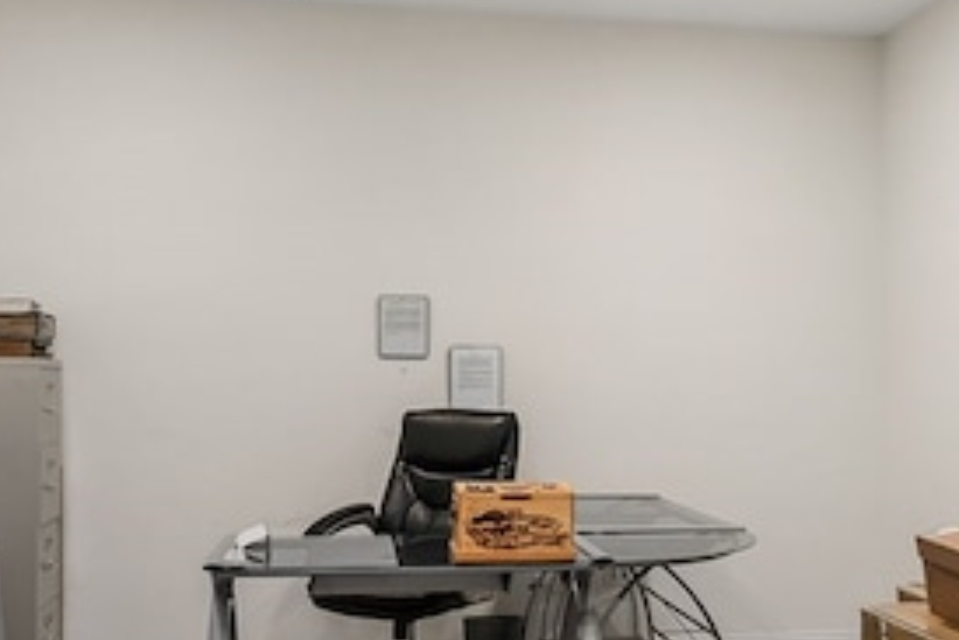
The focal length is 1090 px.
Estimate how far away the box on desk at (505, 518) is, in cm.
313.3
